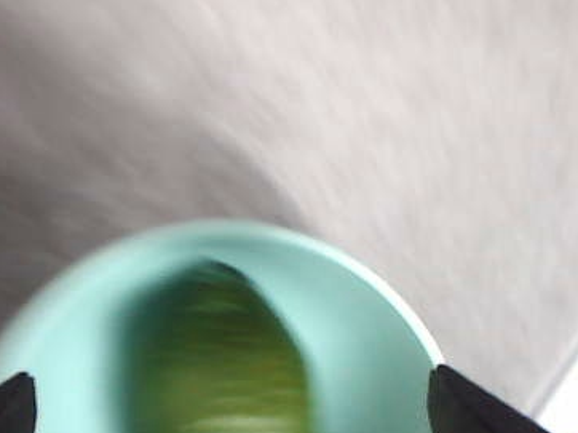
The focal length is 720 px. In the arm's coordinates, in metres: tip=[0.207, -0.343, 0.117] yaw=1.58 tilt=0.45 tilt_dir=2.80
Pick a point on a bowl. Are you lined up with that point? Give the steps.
Bowl: pixel (384, 390)
Going straight down, the gripper lands at: (201, 347)
Offset right in the picture ≈ 0.051 m
Offset up in the picture ≈ -0.013 m
Picture right, in the arm's axes = (cos(yaw), sin(yaw)) = (cos(1.58), sin(1.58)) = (-0.009, 1.000)
Picture up, in the arm's axes = (-sin(yaw), cos(yaw)) = (-1.000, -0.009)
Move = offset right × picture right + offset up × picture up = 0.051 × (-0.009, 1.000) + (-0.013) × (-1.000, -0.009) = (0.013, 0.051) m
Goal = tip + move = (0.207, -0.343) + (0.013, 0.051) = (0.220, -0.292) m
Length of the move = √(0.013² + 0.051²) = 0.053 m
Lined up (within 0.02 m)? 0.053 ≥ 0.02, so no
